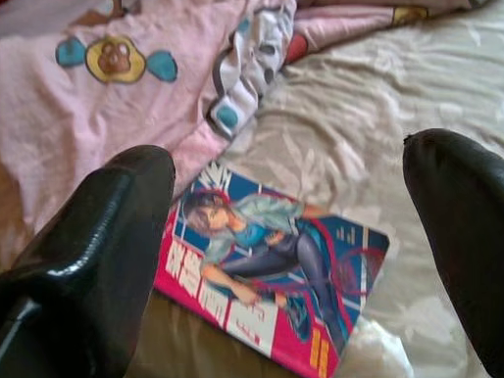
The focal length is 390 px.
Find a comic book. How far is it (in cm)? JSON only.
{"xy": [277, 271], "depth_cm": 38.3}
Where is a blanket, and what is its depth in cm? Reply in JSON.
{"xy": [169, 64], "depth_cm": 52.2}
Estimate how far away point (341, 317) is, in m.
0.351
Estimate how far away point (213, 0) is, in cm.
66.5
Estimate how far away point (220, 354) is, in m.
0.361
